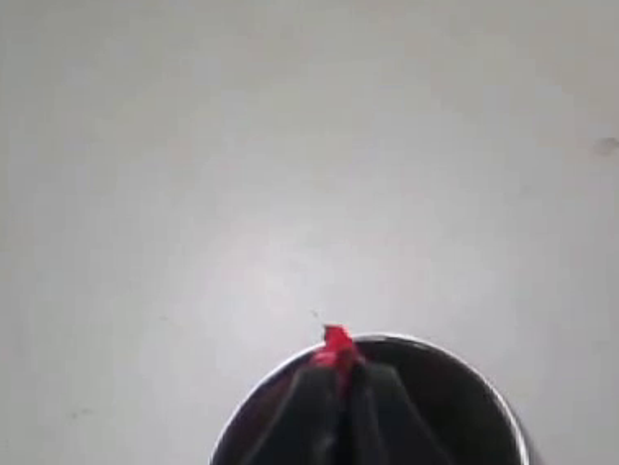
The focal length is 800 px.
Question: Is point (x=74, y=151) nearer than 200 millimeters to the camera or not?
Answer: No.

Question: Which is farther out, point (x=215, y=20) or point (x=480, y=297)?
Answer: Point (x=215, y=20).

Question: Measure the straight-line distance from point (x=215, y=20) to point (x=480, y=297).
Answer: 214 millimeters.

Question: Which one is farther, camera-wise: point (x=343, y=20) or point (x=570, y=239)?
Answer: Point (x=343, y=20).

Question: Judging from the image, how far is point (x=234, y=113) from point (x=74, y=151)?
Answer: 78 millimeters.

Question: Point (x=61, y=202) to point (x=343, y=20), how far?
Answer: 150 millimeters.

Question: From this vantage point, how far off is point (x=234, y=113)?
Answer: 355 millimeters.

